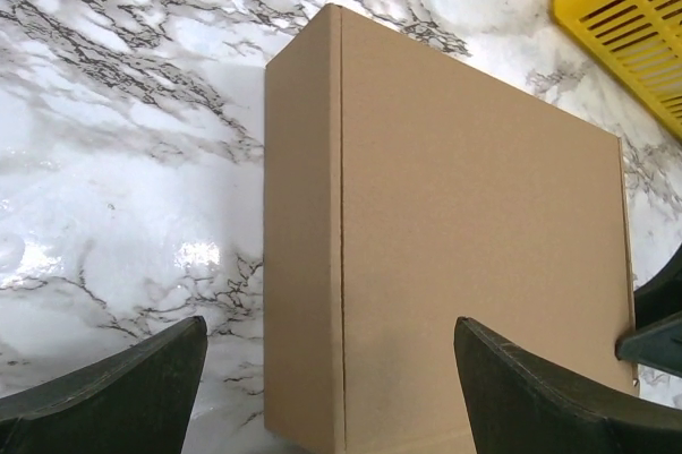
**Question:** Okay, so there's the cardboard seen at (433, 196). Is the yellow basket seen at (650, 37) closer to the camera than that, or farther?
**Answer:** farther

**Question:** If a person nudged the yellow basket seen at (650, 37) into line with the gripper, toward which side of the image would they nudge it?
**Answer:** left

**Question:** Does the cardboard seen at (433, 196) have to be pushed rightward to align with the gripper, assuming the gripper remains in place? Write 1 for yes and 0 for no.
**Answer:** 0

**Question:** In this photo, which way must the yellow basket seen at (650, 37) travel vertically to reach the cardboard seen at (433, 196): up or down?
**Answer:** down

